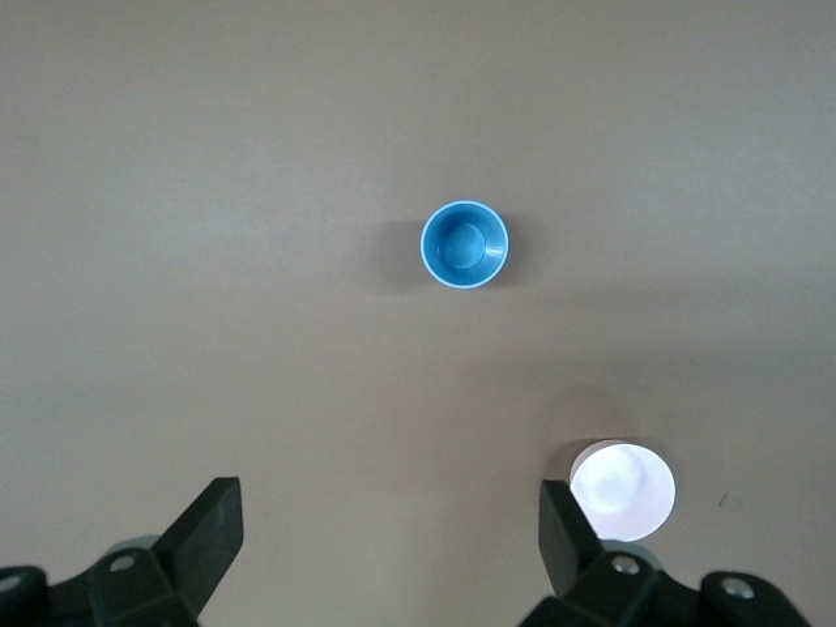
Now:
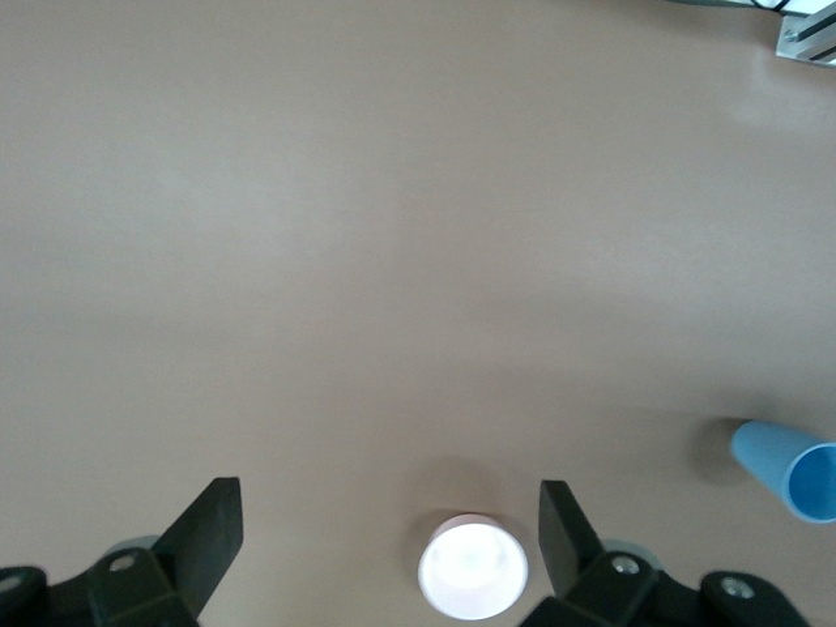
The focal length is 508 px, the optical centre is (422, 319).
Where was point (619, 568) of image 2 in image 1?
on the gripper
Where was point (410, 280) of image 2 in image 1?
[511, 219]
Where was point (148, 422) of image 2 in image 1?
[283, 400]
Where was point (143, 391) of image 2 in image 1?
[274, 371]
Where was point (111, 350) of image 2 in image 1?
[240, 338]
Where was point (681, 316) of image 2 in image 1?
[789, 207]
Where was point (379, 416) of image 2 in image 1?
[501, 358]
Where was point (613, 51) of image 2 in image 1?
out of view
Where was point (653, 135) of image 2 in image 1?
[732, 28]
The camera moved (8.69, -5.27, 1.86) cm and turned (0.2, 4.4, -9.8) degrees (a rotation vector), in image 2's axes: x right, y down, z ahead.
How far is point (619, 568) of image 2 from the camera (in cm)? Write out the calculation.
Same point in image 1: it moves with the camera, so can't triangulate
Depth by eye: about 10.3 cm
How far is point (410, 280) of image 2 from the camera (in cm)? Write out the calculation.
Same point in image 1: (511, 219)
Lens distortion: small
Corrected for the turn = (511, 219) rotated by (-0.2, -4.4, 9.8) degrees = (487, 235)
Shift in x = 487 - 410 = 77 px
Pixels from centre = 487 - 422 = 65 px
Depth = (focal length * move right - pixels from centre * move ahead) / shift = (508 * 8.69 - 65 * 1.86) / 77 = (4414.52 - 120.9) / 77 = 4293.62 / 77 = 55.8 cm
